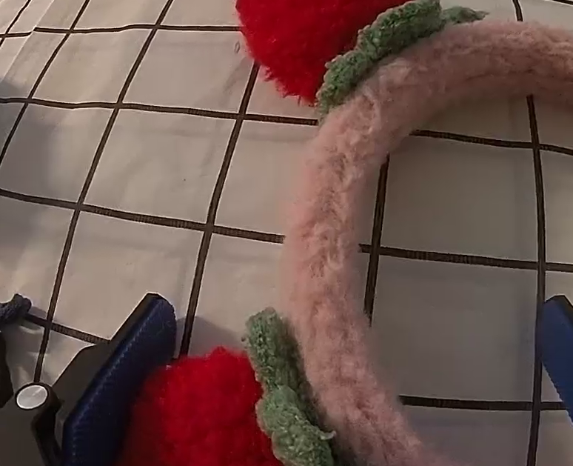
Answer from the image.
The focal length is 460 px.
Input: As seen in the photo, which lies farther from the camera: the surface at (557,414) or the surface at (279,72)?
Output: surface at (279,72)
Input: As seen in the photo, which lies farther from the camera: the surface at (340,124) or the surface at (21,73)?
Output: surface at (21,73)
Input: As seen in the photo, which lies farther from the camera: the surface at (189,27) or the surface at (457,123)?
Output: surface at (189,27)
Input: In this picture, how far from the camera is the surface at (461,278), in meters?
Output: 0.115
Input: how far the surface at (457,123) from the surface at (21,73)
Measure in meters.
Output: 0.180
Input: For the log: distance between the surface at (189,27) and the surface at (279,72), in meters?
Output: 0.061
Input: How distant is the surface at (340,124) from the surface at (557,414), in meters?
Output: 0.094
